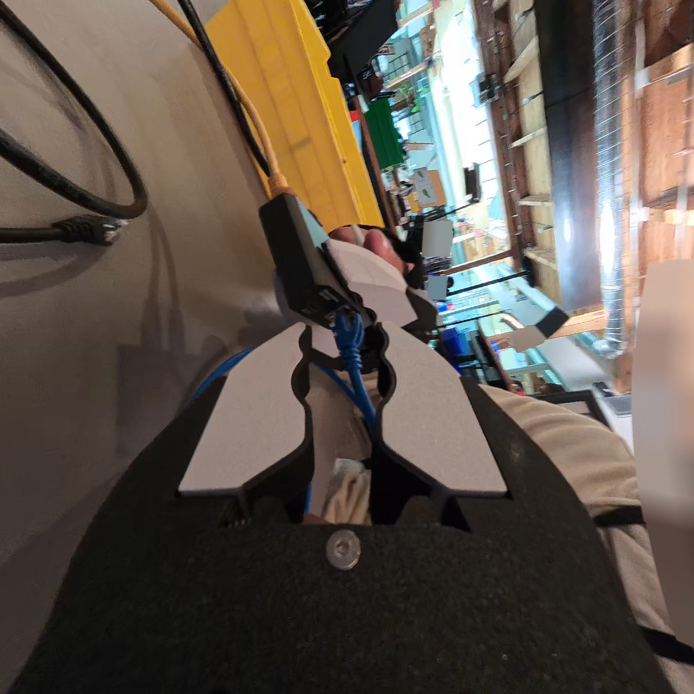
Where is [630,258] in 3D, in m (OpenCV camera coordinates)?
(3.075, -0.956, 3.161)

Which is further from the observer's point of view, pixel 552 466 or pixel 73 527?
pixel 73 527

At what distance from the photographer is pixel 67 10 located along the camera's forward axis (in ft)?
0.583

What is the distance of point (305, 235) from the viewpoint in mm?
125

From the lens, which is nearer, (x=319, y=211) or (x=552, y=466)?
(x=552, y=466)

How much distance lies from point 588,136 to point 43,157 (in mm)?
4775

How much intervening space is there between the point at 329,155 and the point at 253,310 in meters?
0.191

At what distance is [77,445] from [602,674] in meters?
0.182

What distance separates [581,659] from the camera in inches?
1.51

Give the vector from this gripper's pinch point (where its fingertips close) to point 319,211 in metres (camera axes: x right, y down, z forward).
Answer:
(-0.032, -0.152, 0.206)

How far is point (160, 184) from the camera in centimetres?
21.2

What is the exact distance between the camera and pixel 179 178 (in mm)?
231

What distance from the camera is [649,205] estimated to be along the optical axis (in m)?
3.231

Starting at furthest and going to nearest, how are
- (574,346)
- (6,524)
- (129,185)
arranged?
1. (574,346)
2. (129,185)
3. (6,524)

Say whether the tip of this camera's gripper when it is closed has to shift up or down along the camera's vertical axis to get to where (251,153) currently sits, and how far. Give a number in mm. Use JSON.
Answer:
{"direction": "up", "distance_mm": 223}

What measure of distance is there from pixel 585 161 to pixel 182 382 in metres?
4.789

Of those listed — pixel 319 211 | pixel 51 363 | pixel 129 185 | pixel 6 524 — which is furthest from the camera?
pixel 319 211

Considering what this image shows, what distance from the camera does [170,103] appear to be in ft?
0.795

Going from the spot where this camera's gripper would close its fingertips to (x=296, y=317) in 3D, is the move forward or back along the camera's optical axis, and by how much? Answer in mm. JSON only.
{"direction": "forward", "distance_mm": 18}

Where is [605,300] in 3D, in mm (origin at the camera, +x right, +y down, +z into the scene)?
(3105, -553, 3491)

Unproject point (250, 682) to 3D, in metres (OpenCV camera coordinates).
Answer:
(-0.012, 0.042, 0.037)

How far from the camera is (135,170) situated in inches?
7.32

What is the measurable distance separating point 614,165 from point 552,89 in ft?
3.584

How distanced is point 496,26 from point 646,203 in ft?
12.838

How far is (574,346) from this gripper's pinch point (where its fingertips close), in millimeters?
5703

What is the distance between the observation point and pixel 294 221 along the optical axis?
12.4 cm
